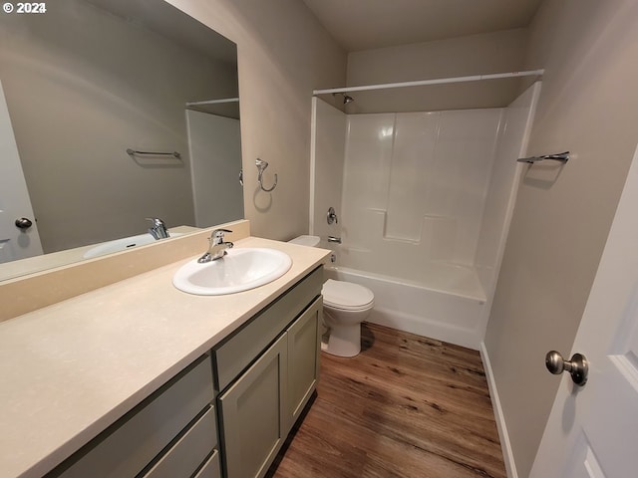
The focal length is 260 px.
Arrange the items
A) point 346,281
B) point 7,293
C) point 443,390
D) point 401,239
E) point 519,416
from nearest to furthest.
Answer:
point 7,293 < point 519,416 < point 443,390 < point 346,281 < point 401,239

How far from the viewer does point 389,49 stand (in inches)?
96.6

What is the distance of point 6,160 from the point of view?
701 millimetres

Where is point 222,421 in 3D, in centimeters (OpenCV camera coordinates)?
(-28, 53, 76)

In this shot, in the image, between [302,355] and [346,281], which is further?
[346,281]

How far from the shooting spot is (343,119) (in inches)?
106

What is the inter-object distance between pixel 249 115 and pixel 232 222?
61 cm

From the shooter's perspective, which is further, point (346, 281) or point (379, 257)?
point (379, 257)

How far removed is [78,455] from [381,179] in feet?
9.00

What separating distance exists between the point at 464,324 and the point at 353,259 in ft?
4.09

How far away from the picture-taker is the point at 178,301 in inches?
32.5

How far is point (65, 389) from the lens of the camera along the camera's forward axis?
19.6 inches

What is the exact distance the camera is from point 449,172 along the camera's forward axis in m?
2.51

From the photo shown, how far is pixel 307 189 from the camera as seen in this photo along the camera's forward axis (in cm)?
225

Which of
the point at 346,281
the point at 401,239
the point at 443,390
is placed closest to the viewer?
the point at 443,390

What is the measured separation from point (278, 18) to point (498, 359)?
2.42 m

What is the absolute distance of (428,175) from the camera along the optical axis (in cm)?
259

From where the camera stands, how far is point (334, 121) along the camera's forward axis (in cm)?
249

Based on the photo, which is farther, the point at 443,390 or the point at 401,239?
the point at 401,239

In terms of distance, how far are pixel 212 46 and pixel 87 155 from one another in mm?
771

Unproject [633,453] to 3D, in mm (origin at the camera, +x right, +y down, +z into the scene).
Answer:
(457, 312, 384)

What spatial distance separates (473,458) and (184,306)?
148 cm

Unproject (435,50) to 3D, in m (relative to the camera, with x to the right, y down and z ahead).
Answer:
(1.02, -1.66, 2.32)
